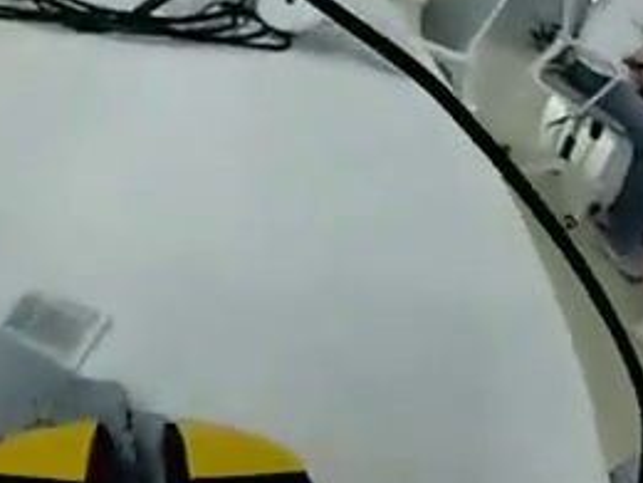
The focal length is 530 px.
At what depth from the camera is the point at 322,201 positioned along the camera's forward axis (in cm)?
23.6

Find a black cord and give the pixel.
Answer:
(476, 134)

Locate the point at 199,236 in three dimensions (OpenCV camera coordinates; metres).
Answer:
(-0.045, -0.002, 0.190)

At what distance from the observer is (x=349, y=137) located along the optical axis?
0.297 metres

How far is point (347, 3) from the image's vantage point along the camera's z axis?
39.6 centimetres

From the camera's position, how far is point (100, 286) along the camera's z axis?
6.15 inches

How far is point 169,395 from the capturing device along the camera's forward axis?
0.136 m

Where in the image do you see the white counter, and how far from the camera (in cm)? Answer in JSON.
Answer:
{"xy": [251, 201], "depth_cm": 21.9}

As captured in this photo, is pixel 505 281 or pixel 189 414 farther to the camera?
pixel 505 281

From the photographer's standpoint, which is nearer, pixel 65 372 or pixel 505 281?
pixel 65 372

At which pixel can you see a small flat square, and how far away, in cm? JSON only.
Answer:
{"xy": [53, 323], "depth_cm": 13.8}

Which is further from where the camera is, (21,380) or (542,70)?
(542,70)

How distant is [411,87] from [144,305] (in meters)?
0.310

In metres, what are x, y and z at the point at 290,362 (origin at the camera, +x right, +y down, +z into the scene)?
(-0.008, 0.037, 0.160)

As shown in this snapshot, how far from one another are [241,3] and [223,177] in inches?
10.32

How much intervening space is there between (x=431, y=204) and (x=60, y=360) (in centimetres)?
19.3

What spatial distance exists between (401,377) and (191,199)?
0.108 metres

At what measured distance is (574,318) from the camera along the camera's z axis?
71.69 inches

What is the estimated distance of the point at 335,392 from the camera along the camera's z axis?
0.156m

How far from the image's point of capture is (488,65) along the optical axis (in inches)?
150.52
